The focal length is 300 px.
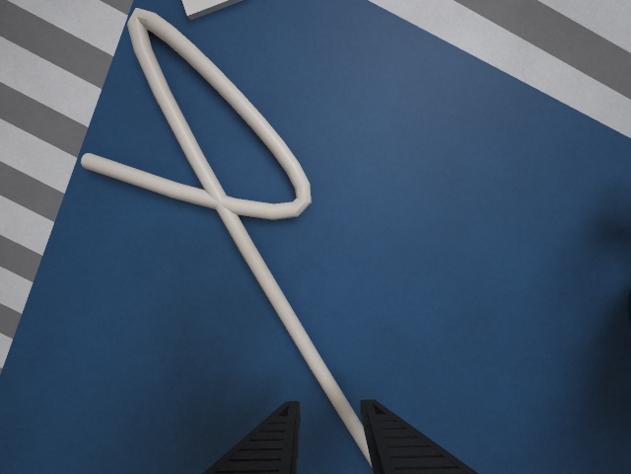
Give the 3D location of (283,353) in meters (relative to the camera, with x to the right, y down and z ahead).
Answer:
(-0.015, 0.053, 0.137)

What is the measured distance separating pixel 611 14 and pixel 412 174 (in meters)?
0.09

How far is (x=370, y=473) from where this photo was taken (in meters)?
0.14

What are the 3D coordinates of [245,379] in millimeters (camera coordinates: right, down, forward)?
(-33, 67, 140)

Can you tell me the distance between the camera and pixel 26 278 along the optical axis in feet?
0.45

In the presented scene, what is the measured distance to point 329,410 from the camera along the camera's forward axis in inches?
5.53

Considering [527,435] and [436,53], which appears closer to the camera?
[436,53]

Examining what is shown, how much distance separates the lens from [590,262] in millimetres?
127

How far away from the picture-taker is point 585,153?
12.1cm

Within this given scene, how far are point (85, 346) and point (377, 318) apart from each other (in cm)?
13.6

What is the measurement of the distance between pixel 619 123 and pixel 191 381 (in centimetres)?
21.4

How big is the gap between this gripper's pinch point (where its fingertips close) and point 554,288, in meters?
0.11

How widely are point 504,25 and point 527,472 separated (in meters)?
0.20

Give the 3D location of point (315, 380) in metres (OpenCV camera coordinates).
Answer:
(0.000, 0.067, 0.139)

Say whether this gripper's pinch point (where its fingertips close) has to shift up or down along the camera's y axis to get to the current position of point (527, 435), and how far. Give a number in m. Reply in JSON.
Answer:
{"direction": "down", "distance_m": 0.034}

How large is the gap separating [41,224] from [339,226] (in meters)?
0.13

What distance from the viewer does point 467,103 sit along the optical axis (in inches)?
4.71

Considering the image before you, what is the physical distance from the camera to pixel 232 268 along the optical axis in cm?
13.2

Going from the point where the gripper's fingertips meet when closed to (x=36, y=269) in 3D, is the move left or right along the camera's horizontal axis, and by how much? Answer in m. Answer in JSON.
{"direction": "left", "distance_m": 0.132}

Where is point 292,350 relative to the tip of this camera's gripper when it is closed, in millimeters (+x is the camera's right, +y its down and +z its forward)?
(-16, -7, 34)

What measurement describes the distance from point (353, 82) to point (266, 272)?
0.09m

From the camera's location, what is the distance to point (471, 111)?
120mm

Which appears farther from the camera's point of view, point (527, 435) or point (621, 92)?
point (527, 435)

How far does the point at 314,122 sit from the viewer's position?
0.12 m
